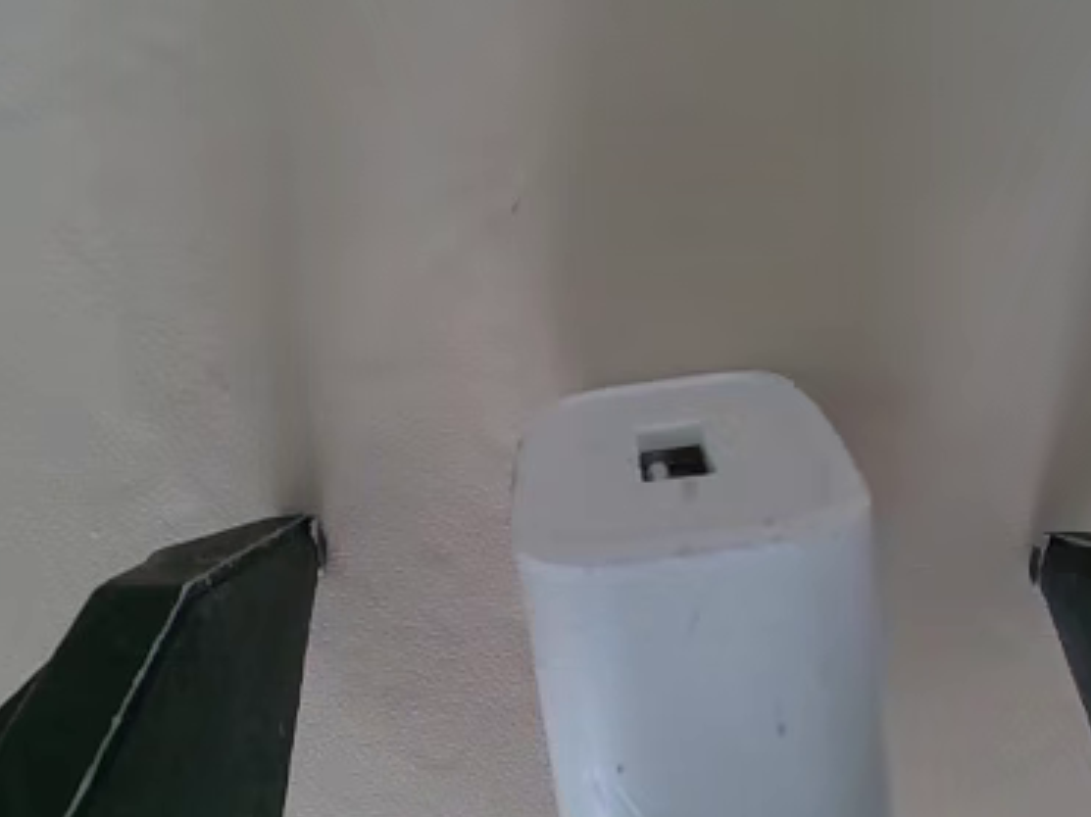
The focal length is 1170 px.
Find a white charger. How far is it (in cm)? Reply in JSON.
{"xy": [695, 521], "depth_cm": 7.8}
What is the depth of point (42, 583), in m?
0.11
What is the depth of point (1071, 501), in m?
0.11
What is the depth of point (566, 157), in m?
0.09
